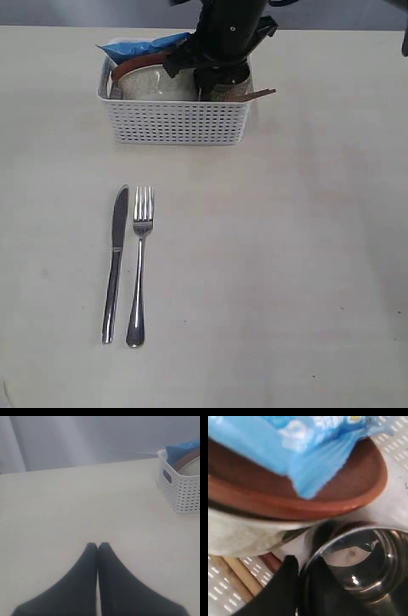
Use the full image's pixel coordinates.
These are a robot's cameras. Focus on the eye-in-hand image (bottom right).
### How far away does the chopsticks seen at column 244, row 577 sit from the point where this was shot?
14.3cm

### So is the spot at column 261, row 429 further from the camera than 9cm, would you say? (Y/N)
N

### between the spot at column 308, row 447 and the spot at column 231, row 597 which is further from camera
the spot at column 231, row 597

### In three-dimensional space, how far apart are the chopsticks seen at column 244, row 577 and the spot at column 261, row 429?
10.3cm

### Depth order question: does the spot at column 237, row 602 come after the spot at column 216, row 538 going away from the camera? (Y/N)
Y

### I need the actual distance from the spot at column 231, row 597 to the spot at column 263, row 545, not the on-screen one.
4.1cm

